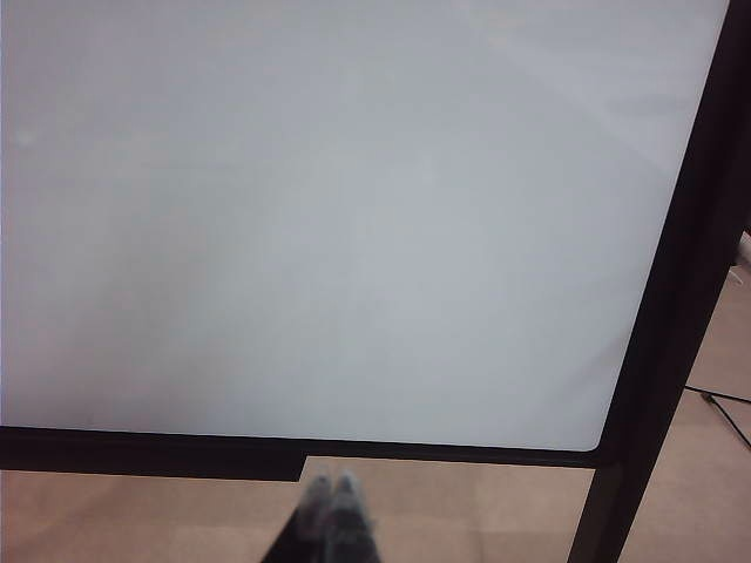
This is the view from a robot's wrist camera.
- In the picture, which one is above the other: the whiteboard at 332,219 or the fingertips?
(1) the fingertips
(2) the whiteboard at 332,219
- (2) the whiteboard at 332,219
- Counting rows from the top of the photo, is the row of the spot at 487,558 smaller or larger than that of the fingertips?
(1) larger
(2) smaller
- (1) larger
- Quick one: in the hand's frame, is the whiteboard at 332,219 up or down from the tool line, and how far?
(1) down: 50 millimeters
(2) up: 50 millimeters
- (1) down: 50 millimeters
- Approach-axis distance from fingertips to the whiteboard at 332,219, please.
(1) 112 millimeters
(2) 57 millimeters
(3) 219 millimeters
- (3) 219 millimeters
